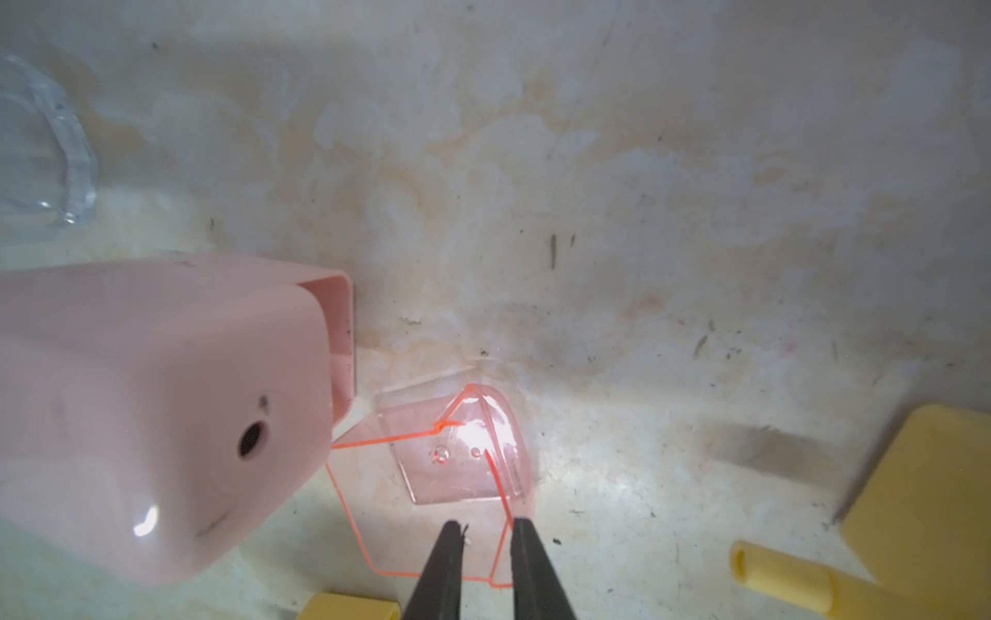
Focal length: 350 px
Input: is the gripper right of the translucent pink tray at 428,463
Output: Yes.
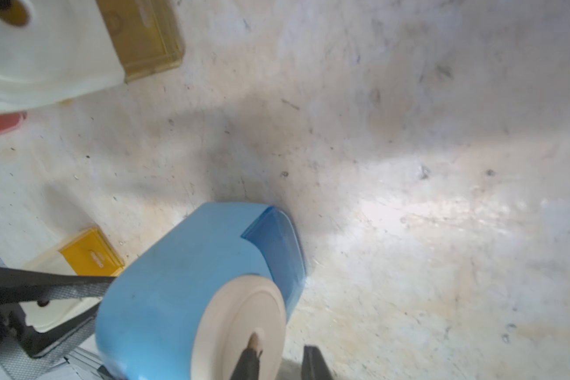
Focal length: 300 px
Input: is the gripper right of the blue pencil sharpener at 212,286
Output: Yes.
